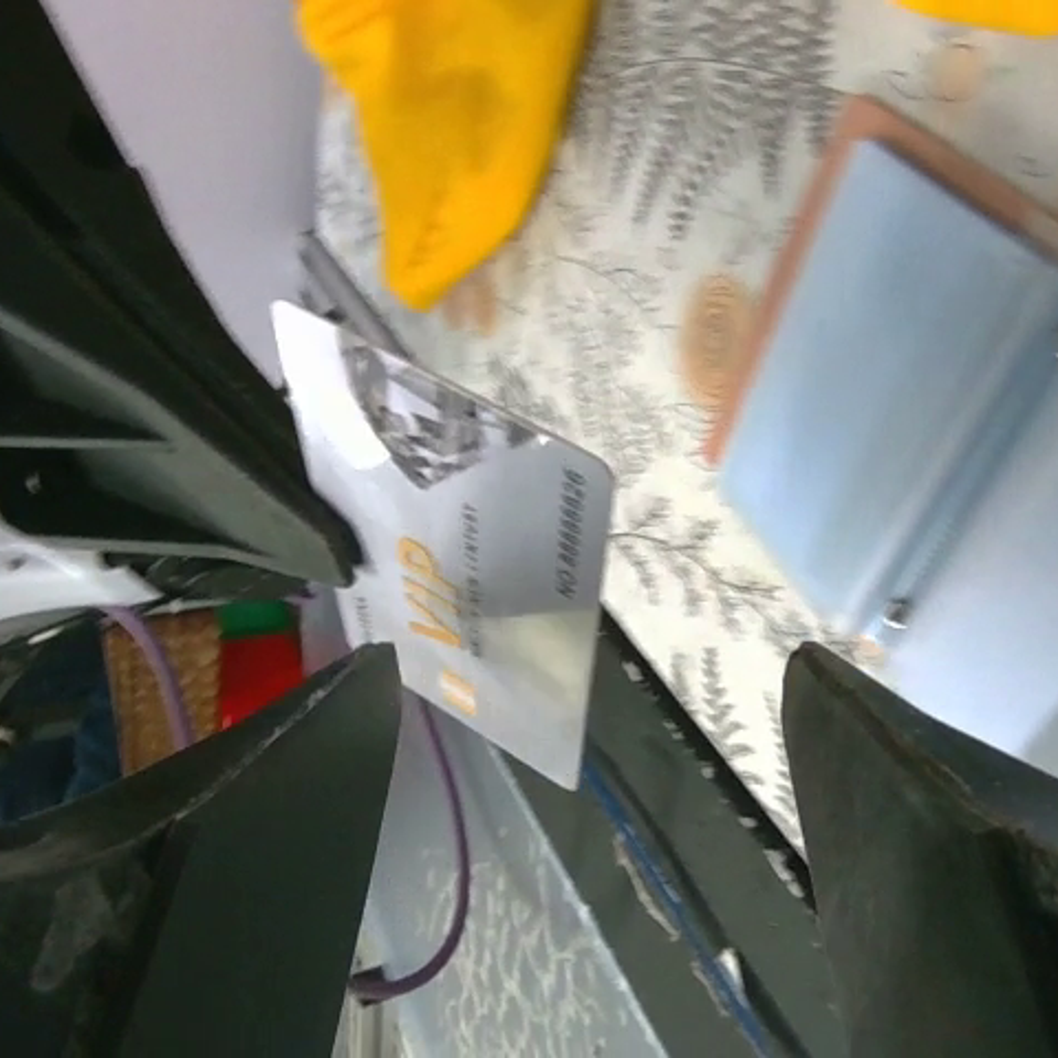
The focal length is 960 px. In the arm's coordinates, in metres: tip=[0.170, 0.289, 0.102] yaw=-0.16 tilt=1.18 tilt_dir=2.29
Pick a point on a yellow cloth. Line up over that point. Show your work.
Yellow cloth: at (450, 67)
Going straight down, the gripper lands at: (996, 574)
Offset right in the image ≈ -0.257 m
Offset up in the image ≈ 0.145 m
Image right, in the arm's axes = (cos(yaw), sin(yaw)) = (cos(-0.16), sin(-0.16)) = (0.987, -0.159)
Image up, in the arm's axes = (-sin(yaw), cos(yaw)) = (0.159, 0.987)
Move = offset right × image right + offset up × image up = -0.257 × (0.987, -0.159) + 0.145 × (0.159, 0.987) = (-0.231, 0.184) m
New position = tip + move = (0.170, 0.289) + (-0.231, 0.184) = (-0.061, 0.473) m
Length of the move = √((-0.231)² + 0.184²) = 0.295 m
Already lined up (within 0.02 m)? 0.295 ≥ 0.02, so no
